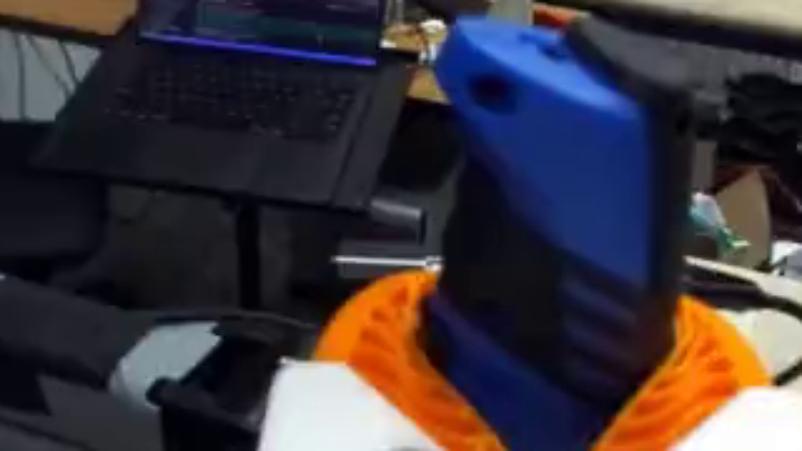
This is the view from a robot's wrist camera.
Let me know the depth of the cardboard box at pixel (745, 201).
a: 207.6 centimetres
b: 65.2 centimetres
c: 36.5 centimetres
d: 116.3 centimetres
d
